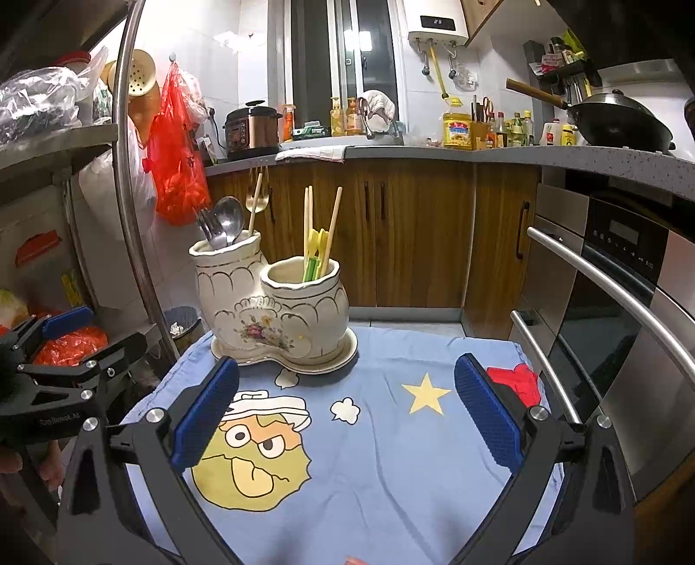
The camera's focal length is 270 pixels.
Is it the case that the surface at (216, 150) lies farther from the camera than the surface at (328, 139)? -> no
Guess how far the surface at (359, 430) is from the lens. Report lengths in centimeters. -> 22.4 cm
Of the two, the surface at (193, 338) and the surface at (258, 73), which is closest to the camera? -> the surface at (193, 338)
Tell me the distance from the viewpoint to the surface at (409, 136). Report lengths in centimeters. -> 129.0 cm
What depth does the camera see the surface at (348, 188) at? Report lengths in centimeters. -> 101.8 cm
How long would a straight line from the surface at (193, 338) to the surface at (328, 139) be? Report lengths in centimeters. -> 130.5 cm
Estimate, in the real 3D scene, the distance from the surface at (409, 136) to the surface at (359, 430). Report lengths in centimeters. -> 147.9 cm
